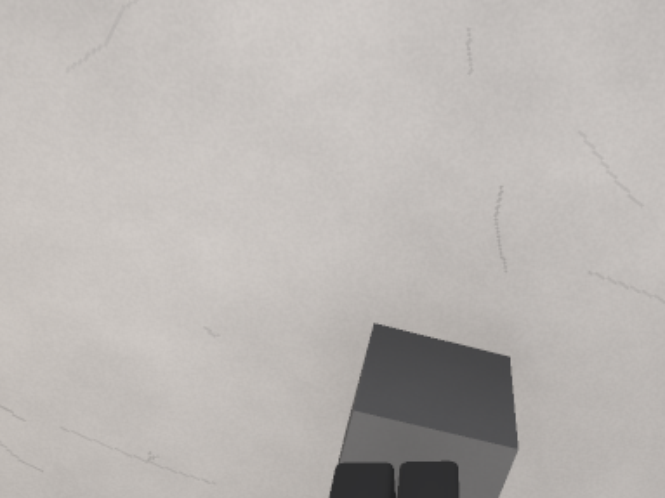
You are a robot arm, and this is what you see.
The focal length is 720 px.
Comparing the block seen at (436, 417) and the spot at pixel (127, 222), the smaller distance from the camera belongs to the block seen at (436, 417).
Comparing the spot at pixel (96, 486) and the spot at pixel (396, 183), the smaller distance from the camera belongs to the spot at pixel (396, 183).
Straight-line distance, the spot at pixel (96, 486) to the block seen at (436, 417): 9.9cm.
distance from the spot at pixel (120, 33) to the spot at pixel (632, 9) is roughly 8.9cm
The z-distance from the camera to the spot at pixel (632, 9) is 11.8cm.
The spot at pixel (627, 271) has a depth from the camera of 13.7cm.
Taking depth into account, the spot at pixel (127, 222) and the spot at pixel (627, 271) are 10.1cm apart.
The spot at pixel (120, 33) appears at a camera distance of 13.6cm.
